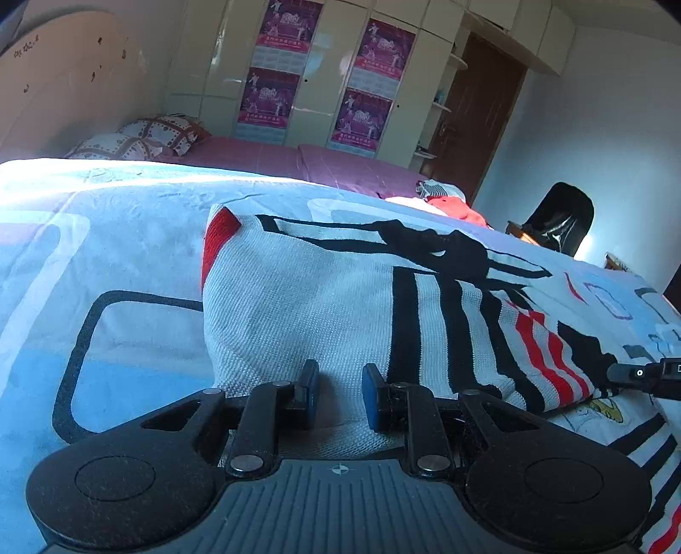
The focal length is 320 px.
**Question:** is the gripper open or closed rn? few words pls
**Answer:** partly open

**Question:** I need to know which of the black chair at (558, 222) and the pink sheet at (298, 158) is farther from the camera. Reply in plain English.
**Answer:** That would be the black chair.

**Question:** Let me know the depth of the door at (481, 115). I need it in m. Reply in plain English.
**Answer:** It's about 2.75 m away.

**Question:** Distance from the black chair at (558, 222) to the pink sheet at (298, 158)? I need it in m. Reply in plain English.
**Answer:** Roughly 2.21 m.

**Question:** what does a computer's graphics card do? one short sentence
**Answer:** It renders images and video for the display.

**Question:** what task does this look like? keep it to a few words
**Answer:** folding a garment on a bed

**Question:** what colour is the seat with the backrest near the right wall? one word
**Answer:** black

